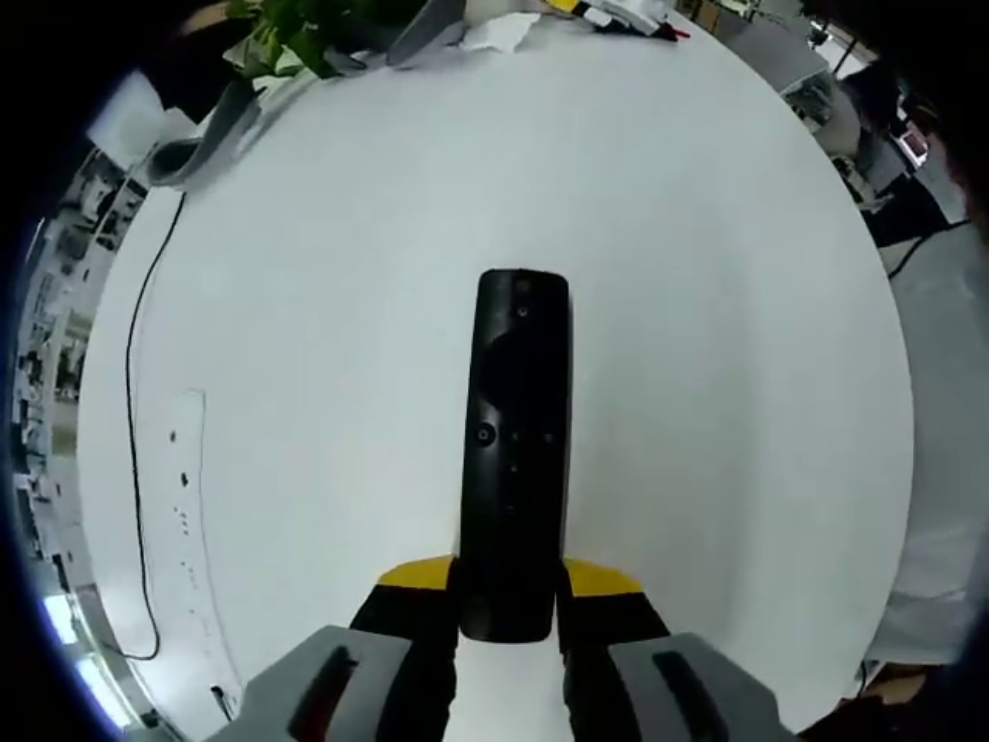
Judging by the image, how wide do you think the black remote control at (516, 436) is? ~0.034 m
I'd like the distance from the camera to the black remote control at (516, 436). ~0.110 m
